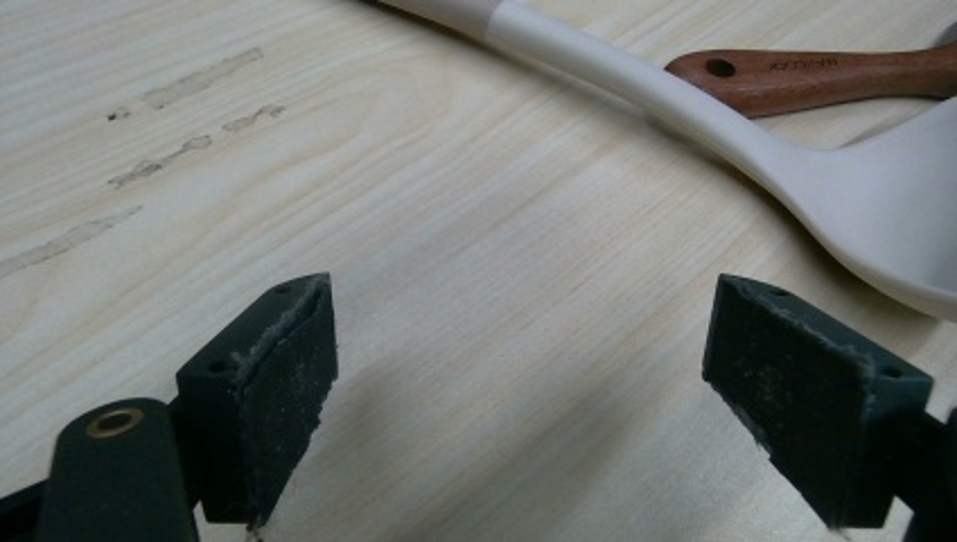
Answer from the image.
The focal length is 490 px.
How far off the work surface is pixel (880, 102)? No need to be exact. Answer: 0 cm
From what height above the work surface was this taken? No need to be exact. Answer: 12 cm
